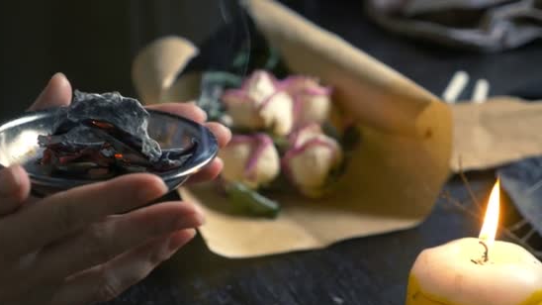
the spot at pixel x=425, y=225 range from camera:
834mm
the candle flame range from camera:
628mm
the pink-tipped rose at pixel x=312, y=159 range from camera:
855mm
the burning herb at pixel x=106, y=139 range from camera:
617mm
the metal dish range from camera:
653mm
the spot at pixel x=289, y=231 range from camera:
824mm
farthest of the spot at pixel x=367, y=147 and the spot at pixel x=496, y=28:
the spot at pixel x=496, y=28
